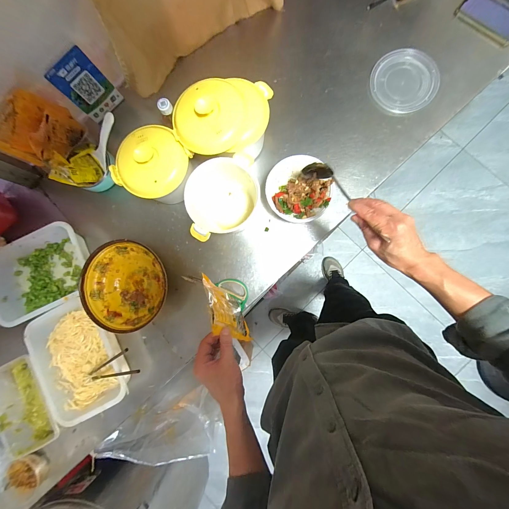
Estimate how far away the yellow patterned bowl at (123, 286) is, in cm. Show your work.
Endpoints: (123, 239), (123, 333)
Physical size ≈ 24.5 cm
Size in pixels = 333 - 239 = 94 px
Focal length ≈ 240 px
Distance from the camera = focal length × physical size / size in pixels = 240 × 24.5 / 94 = 62.6 cm
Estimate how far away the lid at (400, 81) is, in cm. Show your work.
Endpoints: (369, 81), (440, 81)
Physical size ≈ 18.7 cm
Size in pixels = 440 - 369 = 71 px
Distance from the camera = focal length × physical size / size in pixels = 240 × 18.7 / 71 = 63.2 cm
